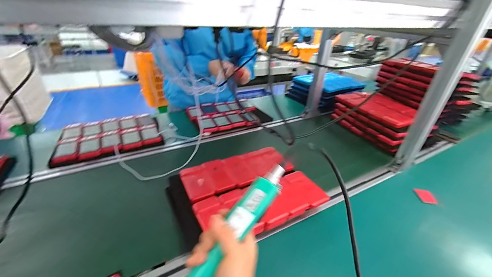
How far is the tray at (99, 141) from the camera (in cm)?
80.7
